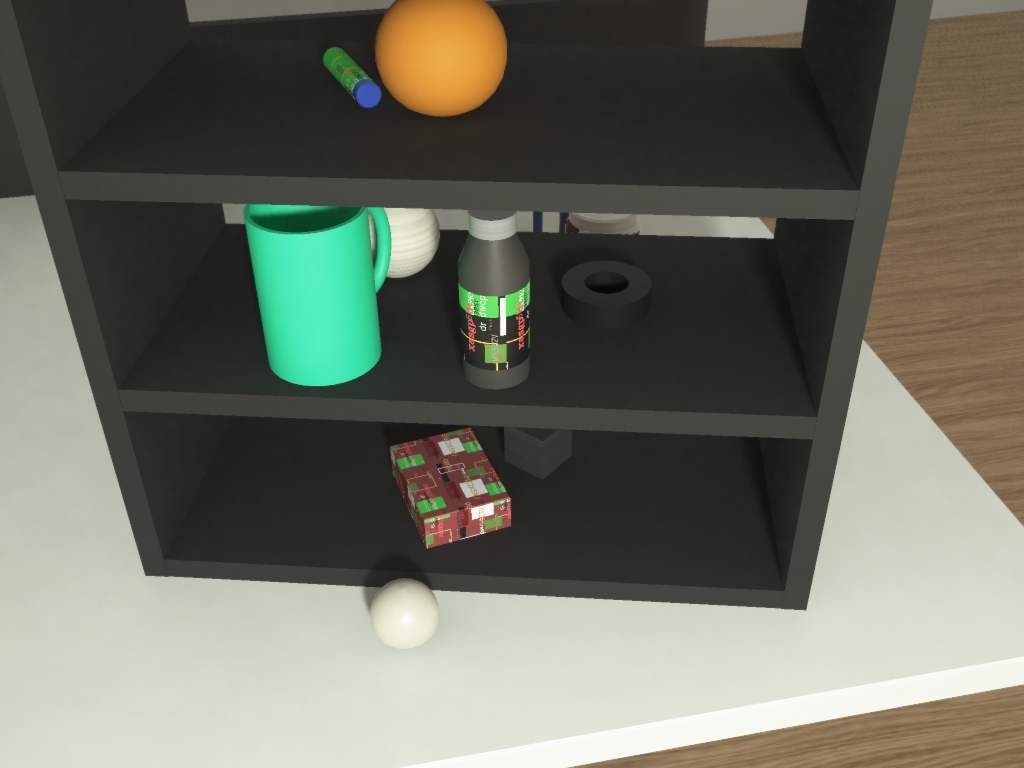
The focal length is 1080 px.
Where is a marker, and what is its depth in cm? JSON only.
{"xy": [352, 77], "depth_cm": 70.0}
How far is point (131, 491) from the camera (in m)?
0.76
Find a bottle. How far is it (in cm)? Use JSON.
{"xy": [494, 301], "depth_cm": 66.8}
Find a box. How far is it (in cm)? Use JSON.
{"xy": [450, 487], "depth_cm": 81.8}
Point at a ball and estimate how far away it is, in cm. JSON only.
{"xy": [404, 613], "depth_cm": 72.3}
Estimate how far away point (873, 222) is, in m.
0.60
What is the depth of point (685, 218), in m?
1.28
